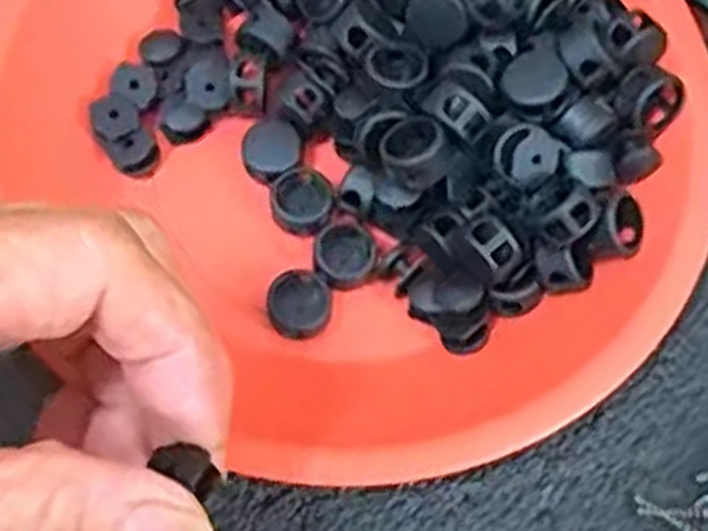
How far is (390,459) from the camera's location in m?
0.23

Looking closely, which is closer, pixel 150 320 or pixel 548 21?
pixel 150 320

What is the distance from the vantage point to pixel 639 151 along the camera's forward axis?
0.27 m

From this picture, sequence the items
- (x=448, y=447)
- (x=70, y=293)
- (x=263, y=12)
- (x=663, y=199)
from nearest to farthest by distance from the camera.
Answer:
(x=70, y=293) < (x=448, y=447) < (x=663, y=199) < (x=263, y=12)

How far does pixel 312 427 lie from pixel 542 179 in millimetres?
86

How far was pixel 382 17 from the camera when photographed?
0.29 meters

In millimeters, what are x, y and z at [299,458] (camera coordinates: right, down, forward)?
(-12, 44, 232)

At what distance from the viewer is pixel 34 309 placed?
163mm

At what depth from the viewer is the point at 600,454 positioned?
26.2cm

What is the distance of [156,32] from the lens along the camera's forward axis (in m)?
0.30

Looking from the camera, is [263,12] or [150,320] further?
[263,12]

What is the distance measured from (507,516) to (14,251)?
14.9 centimetres

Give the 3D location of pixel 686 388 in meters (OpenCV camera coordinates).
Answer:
(0.089, 0.033, 0.269)

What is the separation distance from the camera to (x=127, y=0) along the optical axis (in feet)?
0.97

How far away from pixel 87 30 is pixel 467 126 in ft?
0.38

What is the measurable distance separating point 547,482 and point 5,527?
0.14 metres

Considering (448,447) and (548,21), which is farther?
(548,21)

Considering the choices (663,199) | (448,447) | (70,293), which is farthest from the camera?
(663,199)

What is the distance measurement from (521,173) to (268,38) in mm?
87

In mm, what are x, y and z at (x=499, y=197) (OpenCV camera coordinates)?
(38, -18, 264)

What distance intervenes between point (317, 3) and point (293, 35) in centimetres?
1.2

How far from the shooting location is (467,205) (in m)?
0.26

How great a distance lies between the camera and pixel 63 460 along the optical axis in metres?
0.17
